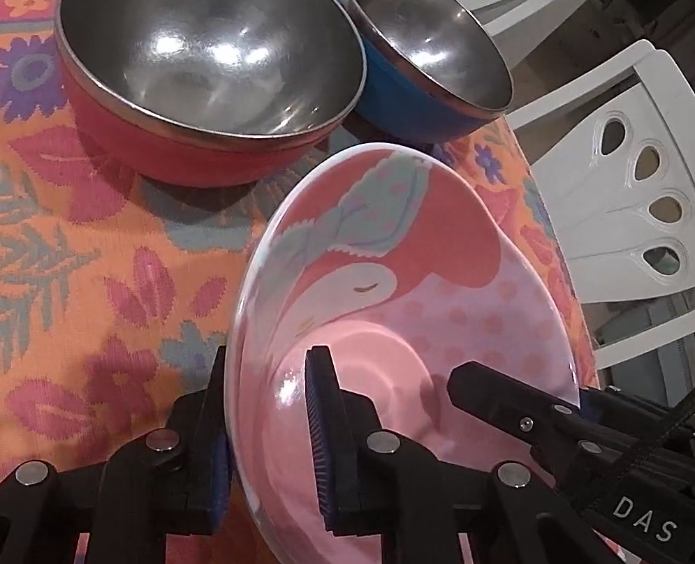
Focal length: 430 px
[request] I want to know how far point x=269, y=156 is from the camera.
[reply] Close to 0.131 metres.
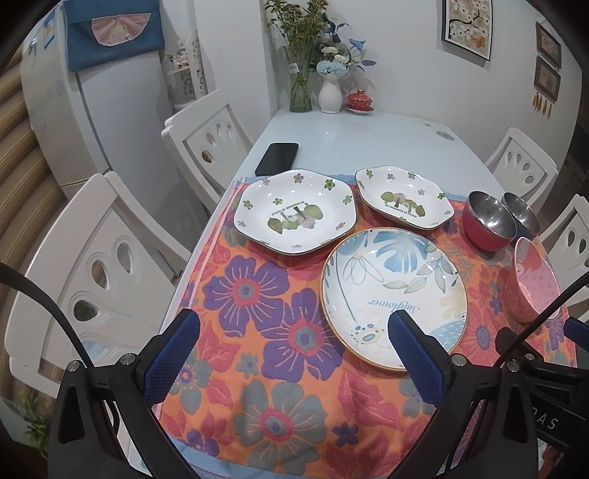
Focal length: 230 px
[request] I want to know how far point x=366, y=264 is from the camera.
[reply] Close to 0.299 metres.
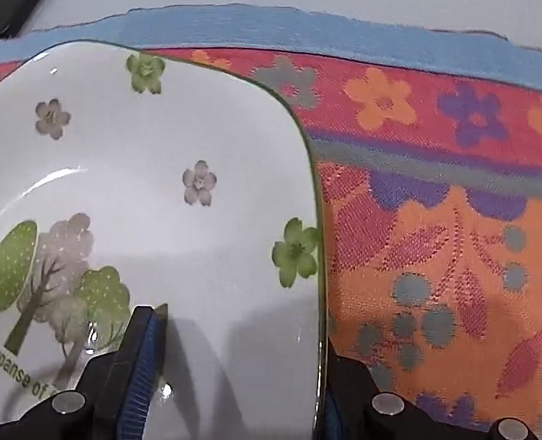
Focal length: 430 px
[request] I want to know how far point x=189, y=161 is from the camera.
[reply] Close to 0.131 metres.
